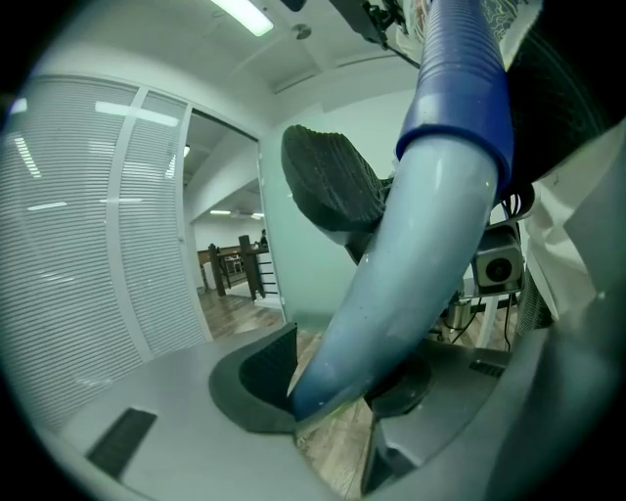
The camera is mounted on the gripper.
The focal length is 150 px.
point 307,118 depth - 125 centimetres
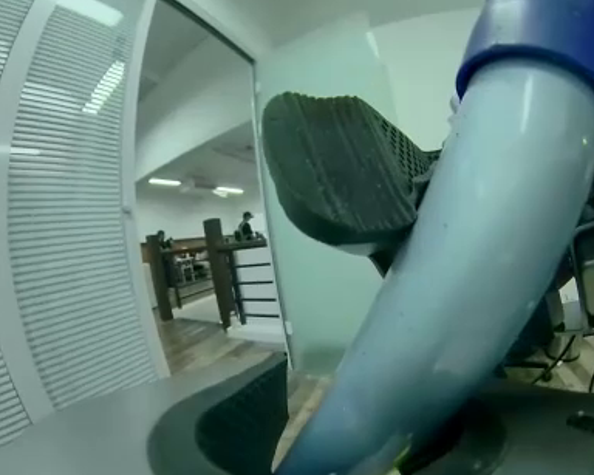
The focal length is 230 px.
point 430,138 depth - 114 centimetres
